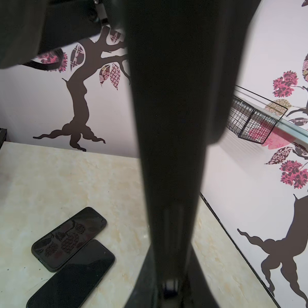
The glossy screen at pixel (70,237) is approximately 7.2 cm in width.
